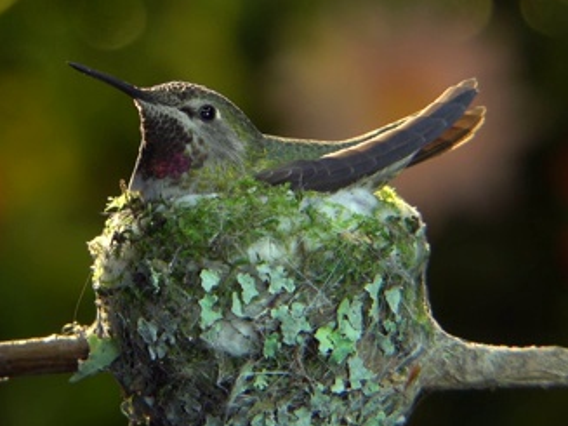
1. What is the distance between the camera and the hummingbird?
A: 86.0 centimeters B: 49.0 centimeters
B
